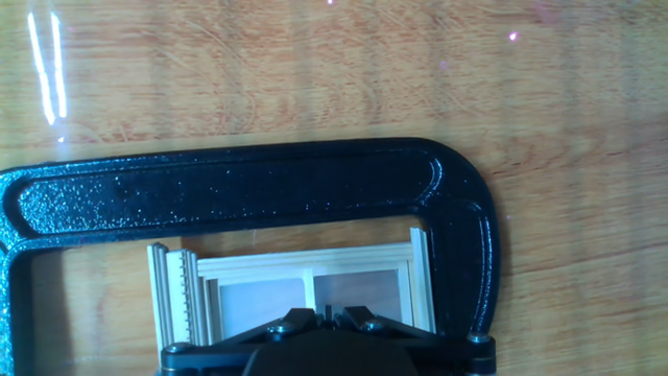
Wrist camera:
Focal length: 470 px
The estimated depth of point (426, 93) from the camera is 281 millimetres.
Point (415, 118) is at a depth of 280 millimetres.
The distance from the camera to point (424, 34) is 280 millimetres.
Point (607, 34) has a depth from the camera of 291 millimetres.
Measured from the camera, point (152, 29) is 267 millimetres away.
The range from the camera to point (276, 145) is 264 millimetres.
The camera sees point (115, 93) at a depth of 265 millimetres.
In the real scene, point (415, 118) and point (152, 29) are separated by 159 millimetres, point to point.
